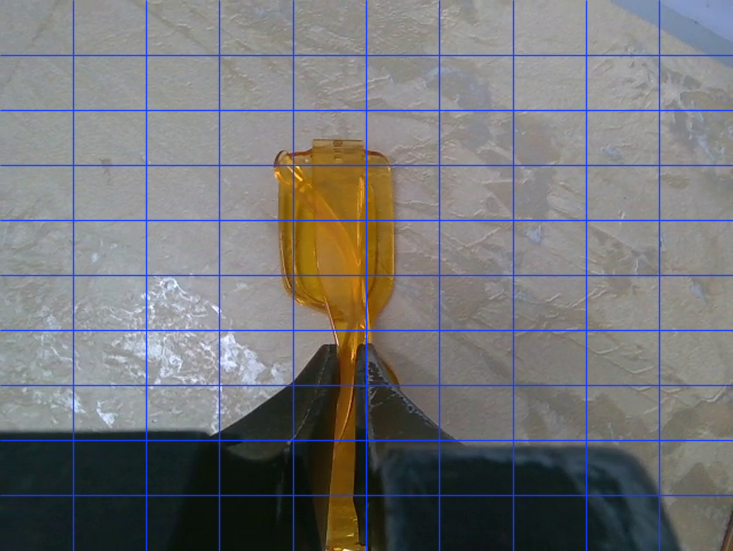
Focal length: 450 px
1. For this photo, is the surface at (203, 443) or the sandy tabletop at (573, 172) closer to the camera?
surface at (203, 443)
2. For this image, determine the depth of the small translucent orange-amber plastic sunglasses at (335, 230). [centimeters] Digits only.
17.2
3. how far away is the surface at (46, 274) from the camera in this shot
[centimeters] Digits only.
16.7
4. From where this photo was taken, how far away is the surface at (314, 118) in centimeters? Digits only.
18.7
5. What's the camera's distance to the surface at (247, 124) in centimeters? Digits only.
18.4
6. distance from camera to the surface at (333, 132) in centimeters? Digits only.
18.7
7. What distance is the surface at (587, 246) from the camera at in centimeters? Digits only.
18.9
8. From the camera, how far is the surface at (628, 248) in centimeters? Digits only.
19.1
